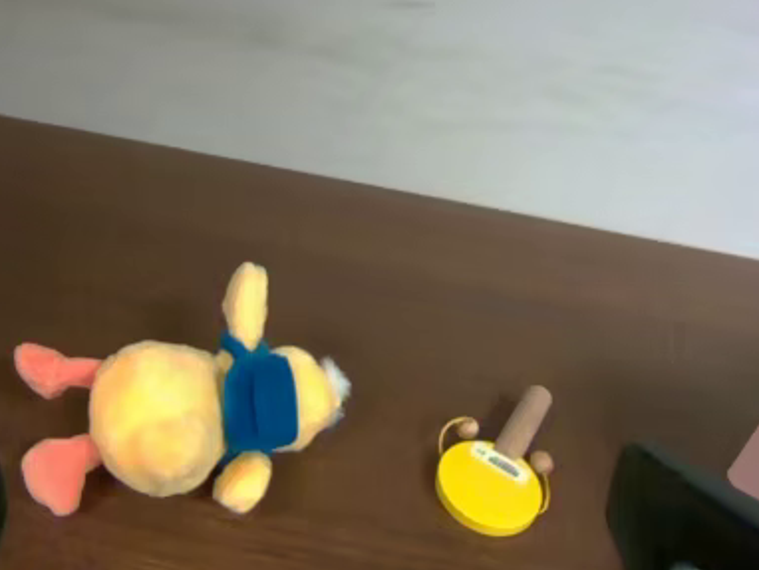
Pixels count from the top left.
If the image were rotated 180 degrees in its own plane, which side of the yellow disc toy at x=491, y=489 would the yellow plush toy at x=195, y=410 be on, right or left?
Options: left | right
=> right
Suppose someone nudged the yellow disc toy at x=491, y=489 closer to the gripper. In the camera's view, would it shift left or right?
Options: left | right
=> left
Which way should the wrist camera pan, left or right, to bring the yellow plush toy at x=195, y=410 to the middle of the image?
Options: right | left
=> left
